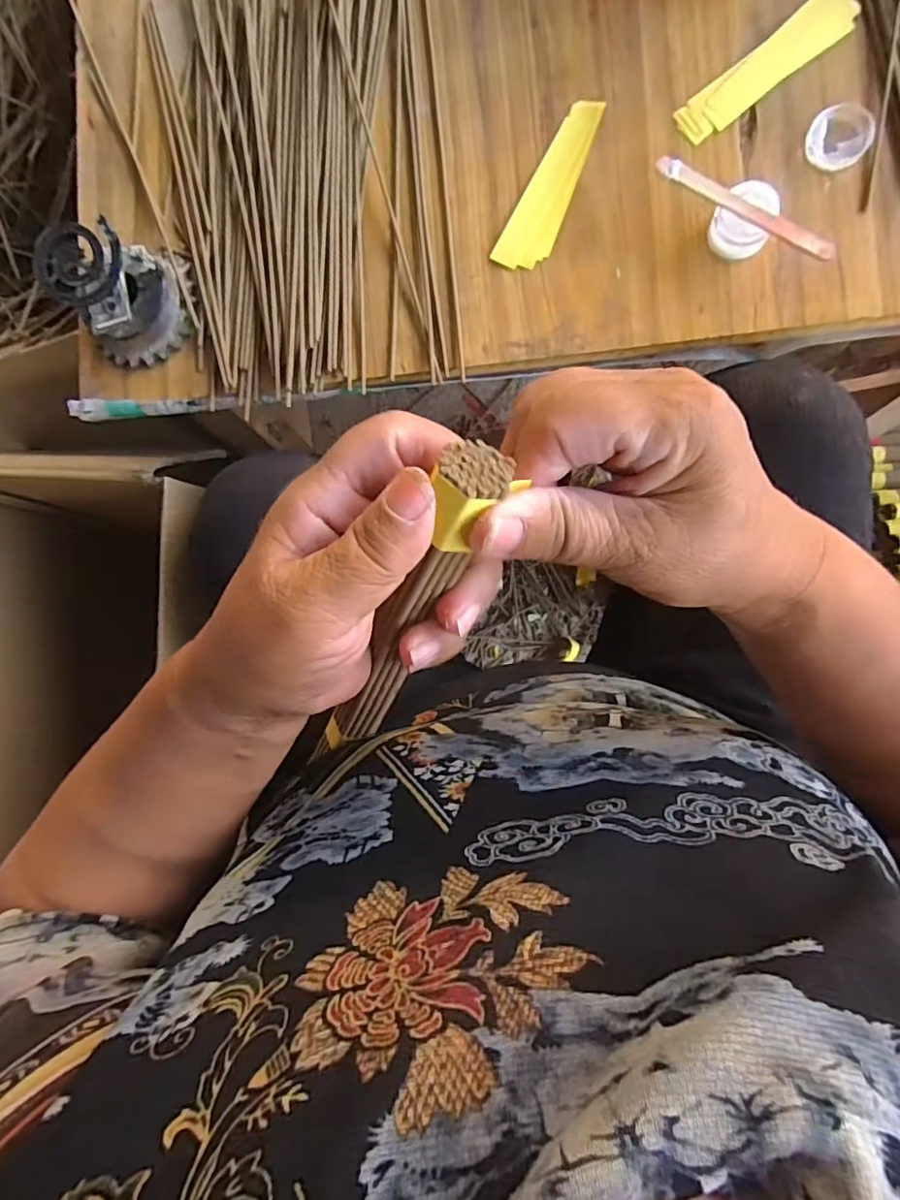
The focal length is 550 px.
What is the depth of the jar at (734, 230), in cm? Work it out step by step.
Opposite edges: (760, 180), (726, 260)
Actual span parallel to the image plane ≈ 5.6 cm
Span in the image = √((760 − 726)² + (260 − 180)²) = 87 px
Depth = focal length × actual span / span in the image = 550 × 5.6 / 87 = 35.4 cm
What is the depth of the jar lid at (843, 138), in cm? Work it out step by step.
Opposite edges: (804, 138), (874, 138)
Actual span parallel to the image plane ≈ 4.5 cm
Span in the image = 874 − 804 = 70 px
Depth = focal length × actual span / span in the image = 550 × 4.5 / 70 = 35.4 cm
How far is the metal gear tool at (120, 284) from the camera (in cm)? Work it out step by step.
Opposite edges: (54, 224), (174, 354)
Actual span parallel to the image plane ≈ 12.4 cm
Span in the image = √((174 − 54)² + (354 − 224)²) = 177 px
Depth = focal length × actual span / span in the image = 550 × 12.4 / 177 = 38.5 cm
